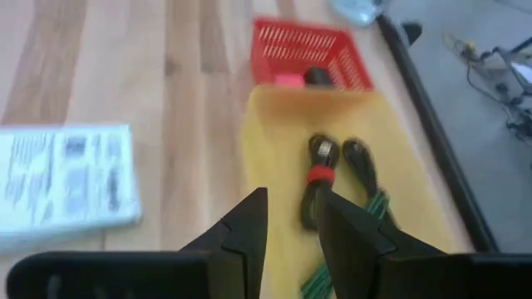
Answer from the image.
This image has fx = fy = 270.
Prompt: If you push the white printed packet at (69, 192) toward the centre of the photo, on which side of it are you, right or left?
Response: left

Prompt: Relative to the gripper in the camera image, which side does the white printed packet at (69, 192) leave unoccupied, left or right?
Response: right

